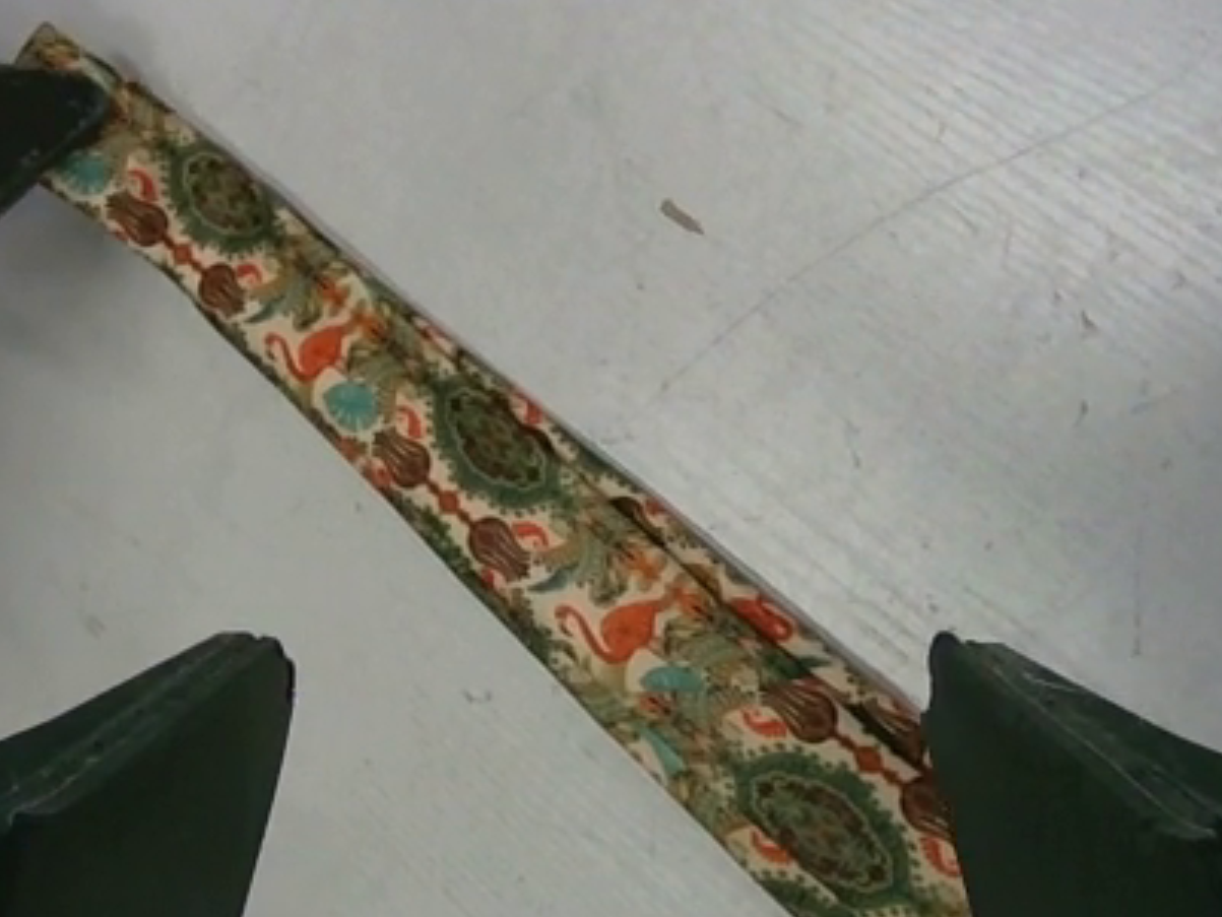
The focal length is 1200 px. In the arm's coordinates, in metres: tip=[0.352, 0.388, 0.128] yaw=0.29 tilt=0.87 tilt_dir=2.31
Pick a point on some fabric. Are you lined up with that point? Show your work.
Fabric: pixel (793, 757)
Going straight down, the gripper lands at: (855, 490)
Error right in the picture ≈ -0.009 m
Error up in the picture ≈ -0.058 m
Picture right, in the arm's axes = (cos(yaw), sin(yaw)) = (cos(0.29), sin(0.29)) = (0.958, 0.286)
Picture up, in the arm's axes = (-sin(yaw), cos(yaw)) = (-0.286, 0.958)
Move = error right · picture right + error up · picture up = -0.009 · (0.958, 0.286) + (-0.058) · (-0.286, 0.958) = (0.008, -0.058) m
New position = tip + move = (0.352, 0.388) + (0.008, -0.058) = (0.360, 0.330) m
Length of the move = √(0.008² + (-0.058)²) = 0.059 m
Lined up (within 0.02 m)? 0.059 ≥ 0.02, so no
